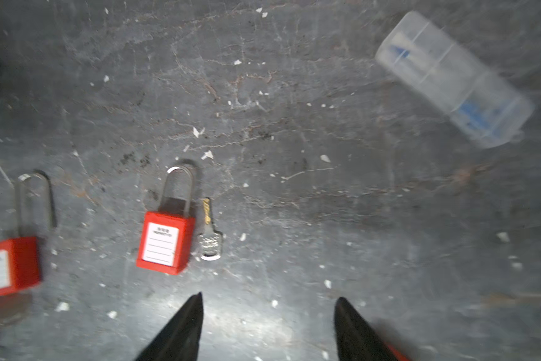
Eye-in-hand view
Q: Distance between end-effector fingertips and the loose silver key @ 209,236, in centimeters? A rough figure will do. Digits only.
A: 12
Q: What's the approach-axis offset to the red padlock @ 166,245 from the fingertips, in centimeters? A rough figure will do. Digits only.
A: 8
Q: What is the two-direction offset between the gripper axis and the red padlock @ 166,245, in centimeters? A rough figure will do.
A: left by 9; down by 4
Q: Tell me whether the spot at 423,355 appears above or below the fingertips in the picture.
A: below
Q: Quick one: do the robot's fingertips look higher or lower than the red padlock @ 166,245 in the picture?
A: lower
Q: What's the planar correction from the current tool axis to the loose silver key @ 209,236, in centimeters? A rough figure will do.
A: left by 5; down by 4
